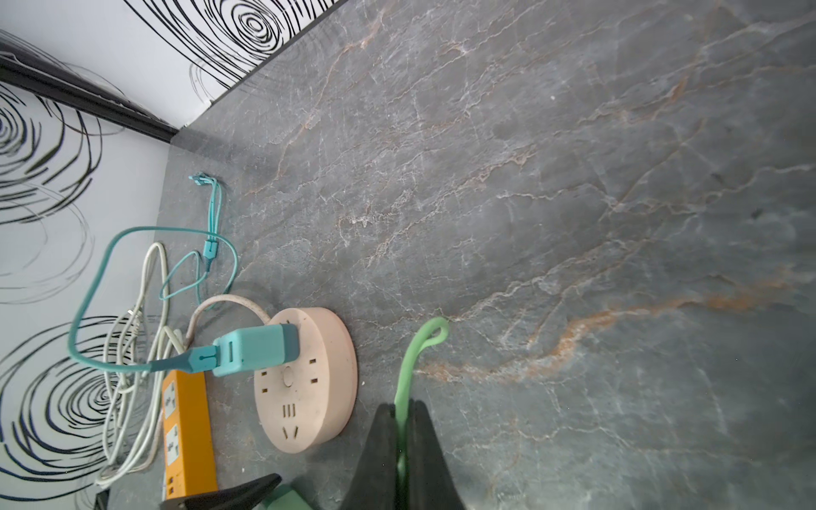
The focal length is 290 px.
[request] Suppose the orange rectangular power strip at pixel (188, 438) was the goal and the gripper had been traveling to the left as the camera sees it. Has it overshot or stopped short?
a: overshot b: stopped short
[reply] b
[request] From the camera's point of view, which way should the gripper move to reach the teal cube-shaped plug adapter, left or right?
a: right b: left
[reply] b
[request] In the camera's view, would moving the gripper a little to the right bring it sideways nearer to the round pink power strip at pixel (307, 390)?
a: no b: yes
[reply] a
[request] To drag the orange rectangular power strip at pixel (188, 438) toward the middle of the image, which side of it do you hold, left or right?
a: right b: left
[reply] a
[request] Someone directly behind the camera, looking where it looks, wants to face the teal cube-shaped plug adapter. Should they turn left or right?
a: left b: right
[reply] a
